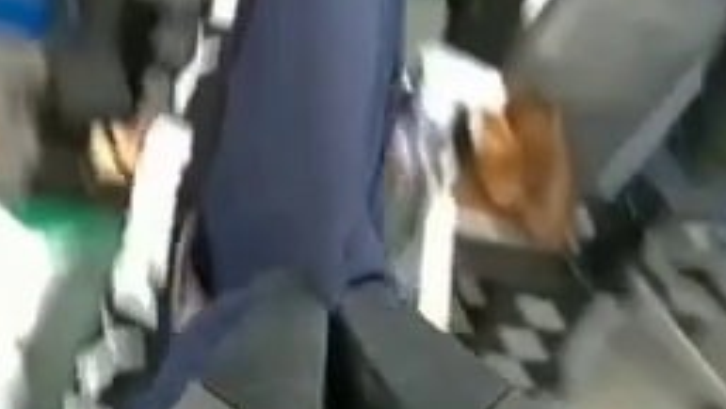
- Camera distance of pixel (x=507, y=218)?
- 1538 mm
- What's the z-distance of pixel (x=492, y=238) from the camera?
- 1069 mm
- How far back from the lens is pixel (x=46, y=119)?
- 833 mm
- Which is farther out, pixel (x=49, y=215) or pixel (x=201, y=396)?
- Pixel (x=49, y=215)
